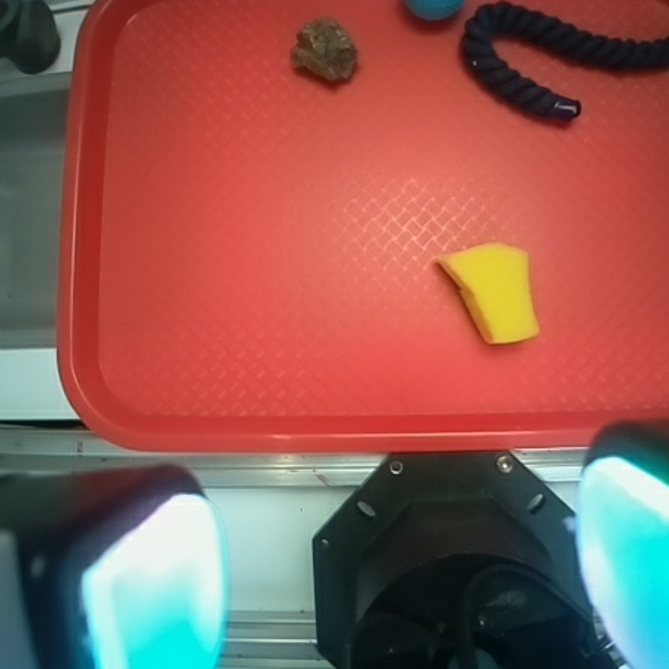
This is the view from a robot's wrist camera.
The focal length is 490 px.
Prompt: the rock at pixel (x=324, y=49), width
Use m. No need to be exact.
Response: approx. 0.04 m

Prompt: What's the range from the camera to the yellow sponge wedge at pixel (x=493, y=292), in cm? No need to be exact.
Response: approx. 27 cm

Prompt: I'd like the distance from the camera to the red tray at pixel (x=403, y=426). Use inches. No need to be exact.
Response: approx. 11 in

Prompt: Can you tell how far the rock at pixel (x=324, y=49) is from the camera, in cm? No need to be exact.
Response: approx. 27 cm

